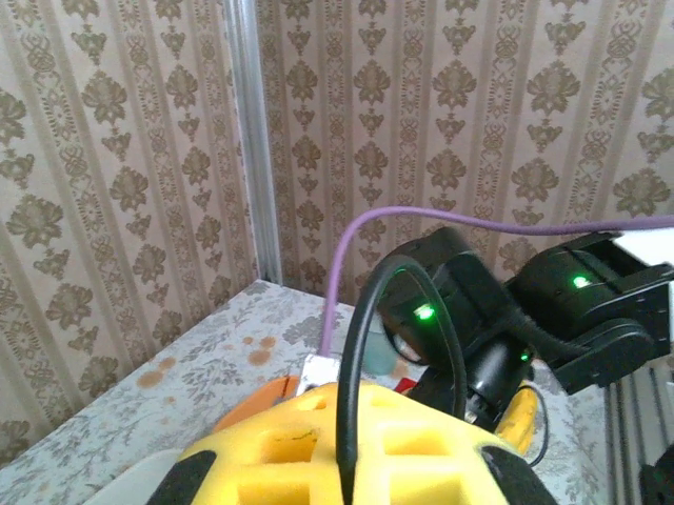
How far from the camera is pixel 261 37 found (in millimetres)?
755

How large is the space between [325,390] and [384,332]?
6.42 inches

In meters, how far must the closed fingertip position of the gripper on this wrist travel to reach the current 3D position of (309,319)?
0.73

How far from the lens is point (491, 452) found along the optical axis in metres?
0.06

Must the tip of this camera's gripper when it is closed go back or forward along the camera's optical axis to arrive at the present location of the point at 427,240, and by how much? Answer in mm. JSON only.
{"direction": "forward", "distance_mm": 157}

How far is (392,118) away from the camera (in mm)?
702

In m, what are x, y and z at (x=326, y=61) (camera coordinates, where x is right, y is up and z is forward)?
(-0.024, 0.337, 0.717)

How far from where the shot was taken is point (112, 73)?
1.908ft

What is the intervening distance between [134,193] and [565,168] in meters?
0.67

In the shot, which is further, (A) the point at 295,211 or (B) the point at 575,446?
(A) the point at 295,211

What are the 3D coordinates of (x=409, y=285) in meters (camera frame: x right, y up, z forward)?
(0.039, -0.018, 0.232)

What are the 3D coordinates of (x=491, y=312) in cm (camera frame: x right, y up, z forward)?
(8.8, -3.5, 23.9)

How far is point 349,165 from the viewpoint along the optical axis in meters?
0.78

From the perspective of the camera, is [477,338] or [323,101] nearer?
[477,338]

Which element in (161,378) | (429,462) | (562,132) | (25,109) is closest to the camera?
(429,462)

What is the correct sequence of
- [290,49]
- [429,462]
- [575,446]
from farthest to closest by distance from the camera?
[290,49]
[575,446]
[429,462]

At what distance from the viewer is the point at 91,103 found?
0.56 metres

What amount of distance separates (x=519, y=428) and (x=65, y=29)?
76.4 cm

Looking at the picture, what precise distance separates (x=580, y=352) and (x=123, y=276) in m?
0.66

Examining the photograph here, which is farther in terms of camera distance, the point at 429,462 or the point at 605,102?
the point at 605,102

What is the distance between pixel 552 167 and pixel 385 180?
0.905 feet

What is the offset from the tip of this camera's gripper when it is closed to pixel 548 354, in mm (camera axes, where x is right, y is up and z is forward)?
(117, -24, 140)

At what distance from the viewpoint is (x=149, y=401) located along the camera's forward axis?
63.6 centimetres

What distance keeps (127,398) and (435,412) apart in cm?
69.6

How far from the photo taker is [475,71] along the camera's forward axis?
612mm

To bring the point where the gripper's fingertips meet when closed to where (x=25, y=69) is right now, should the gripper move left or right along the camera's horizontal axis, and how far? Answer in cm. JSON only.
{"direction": "left", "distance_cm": 38.2}

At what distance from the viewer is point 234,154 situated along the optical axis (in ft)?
2.73
